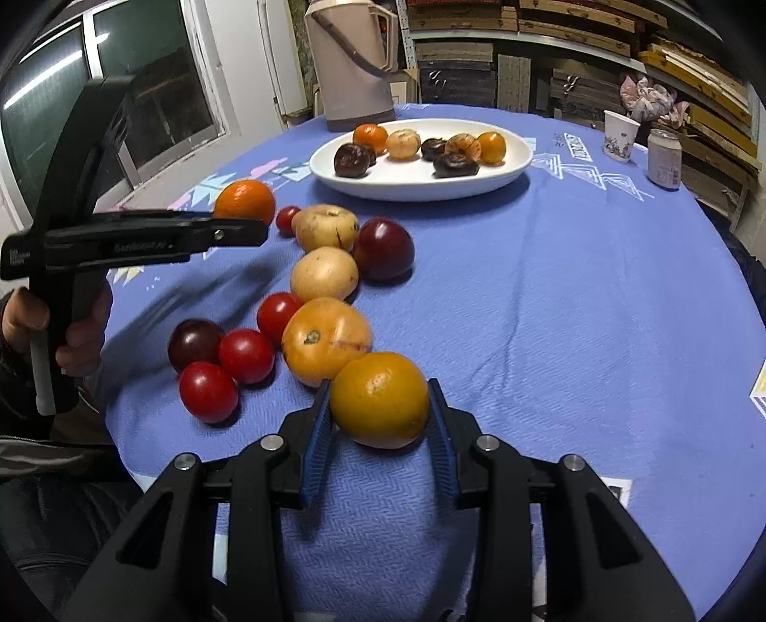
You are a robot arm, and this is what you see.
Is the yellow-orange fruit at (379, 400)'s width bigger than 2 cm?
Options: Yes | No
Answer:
Yes
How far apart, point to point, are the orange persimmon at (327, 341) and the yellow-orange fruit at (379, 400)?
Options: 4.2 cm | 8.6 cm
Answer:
4.2 cm
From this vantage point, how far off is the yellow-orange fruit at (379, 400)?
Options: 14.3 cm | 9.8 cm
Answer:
9.8 cm
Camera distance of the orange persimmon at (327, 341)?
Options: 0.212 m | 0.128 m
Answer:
0.128 m
